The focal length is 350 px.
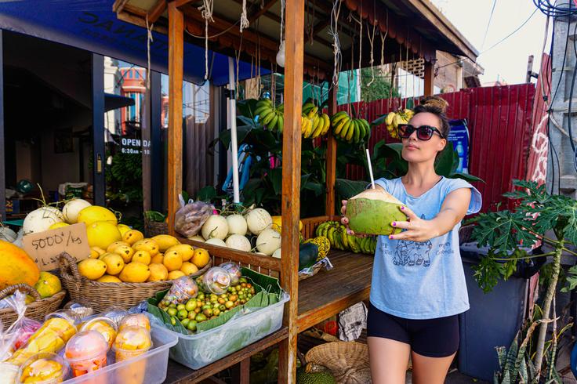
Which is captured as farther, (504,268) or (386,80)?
(386,80)

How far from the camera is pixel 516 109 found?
15.7 feet

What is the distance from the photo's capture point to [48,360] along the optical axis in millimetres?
1028

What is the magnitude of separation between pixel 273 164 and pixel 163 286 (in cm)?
363

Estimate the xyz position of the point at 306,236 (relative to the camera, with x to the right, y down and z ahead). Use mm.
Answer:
(168, 404, 3240)

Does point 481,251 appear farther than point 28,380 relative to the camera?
Yes

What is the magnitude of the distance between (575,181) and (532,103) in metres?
1.62

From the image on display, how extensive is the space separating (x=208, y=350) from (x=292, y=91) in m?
1.19

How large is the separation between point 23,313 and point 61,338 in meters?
0.20

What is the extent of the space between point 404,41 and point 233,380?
2940 millimetres

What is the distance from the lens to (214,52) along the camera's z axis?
10.7 ft

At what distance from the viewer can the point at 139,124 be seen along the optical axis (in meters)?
4.94

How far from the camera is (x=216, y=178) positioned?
5938 mm

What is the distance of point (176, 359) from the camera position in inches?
54.5

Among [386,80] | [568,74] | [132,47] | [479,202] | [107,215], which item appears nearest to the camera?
[479,202]

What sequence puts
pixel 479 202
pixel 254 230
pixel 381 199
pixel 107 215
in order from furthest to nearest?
pixel 254 230 → pixel 107 215 → pixel 479 202 → pixel 381 199

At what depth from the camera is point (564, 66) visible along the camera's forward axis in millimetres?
3449

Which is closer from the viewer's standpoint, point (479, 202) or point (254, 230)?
point (479, 202)

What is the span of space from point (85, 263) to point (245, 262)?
0.76 m

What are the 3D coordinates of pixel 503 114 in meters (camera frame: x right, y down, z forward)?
(2.95, -1.07, 4.86)

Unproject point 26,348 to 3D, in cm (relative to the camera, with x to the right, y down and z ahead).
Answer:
(-82, 49, 111)

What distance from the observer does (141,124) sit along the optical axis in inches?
194

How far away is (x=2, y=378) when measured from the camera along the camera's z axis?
39.2 inches
